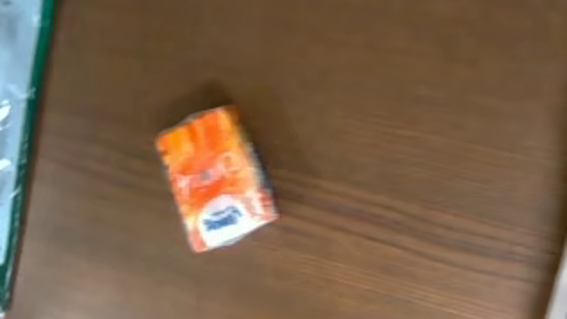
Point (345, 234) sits 34 centimetres from the camera.
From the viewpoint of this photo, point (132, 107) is 38 centimetres away.
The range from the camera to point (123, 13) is 37 centimetres.
